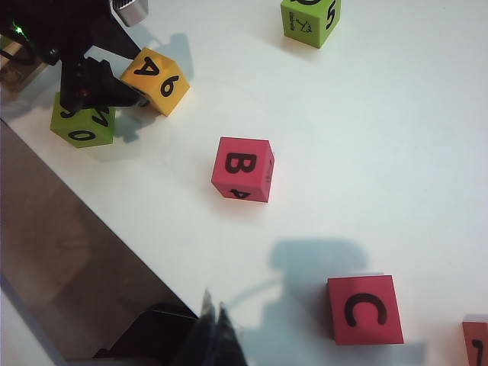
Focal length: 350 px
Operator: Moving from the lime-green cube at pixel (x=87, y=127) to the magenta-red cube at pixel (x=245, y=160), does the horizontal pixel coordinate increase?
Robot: yes
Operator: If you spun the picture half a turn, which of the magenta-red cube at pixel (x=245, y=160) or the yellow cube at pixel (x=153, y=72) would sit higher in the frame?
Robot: the magenta-red cube
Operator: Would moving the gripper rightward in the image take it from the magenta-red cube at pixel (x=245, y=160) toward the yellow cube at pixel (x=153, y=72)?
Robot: no
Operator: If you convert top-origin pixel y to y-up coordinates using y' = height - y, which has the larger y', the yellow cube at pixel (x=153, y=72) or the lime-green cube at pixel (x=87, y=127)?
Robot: the yellow cube
